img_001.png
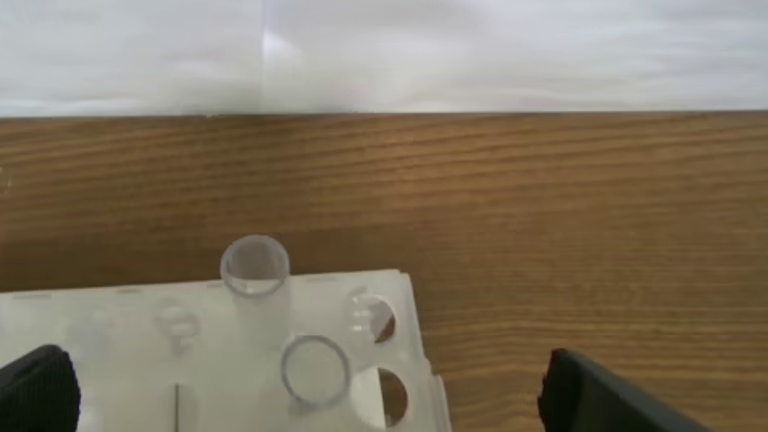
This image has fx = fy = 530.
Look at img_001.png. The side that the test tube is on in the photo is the left.
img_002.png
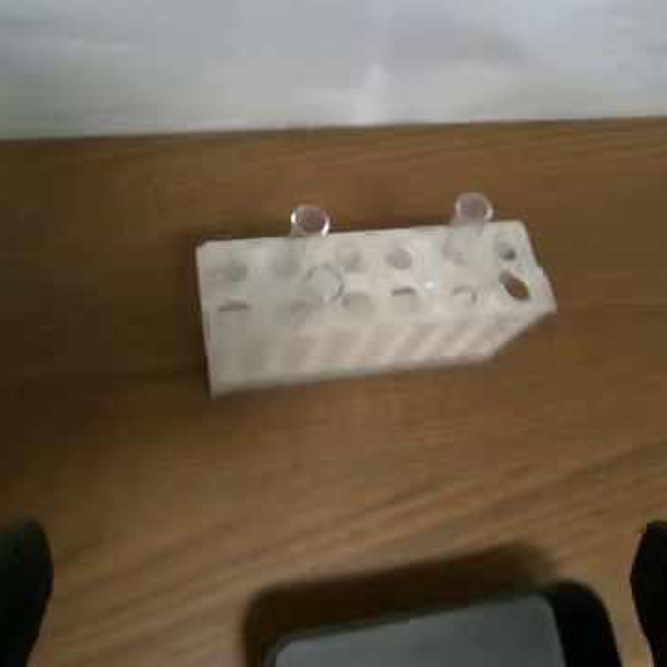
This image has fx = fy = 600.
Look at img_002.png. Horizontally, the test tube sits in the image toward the right.
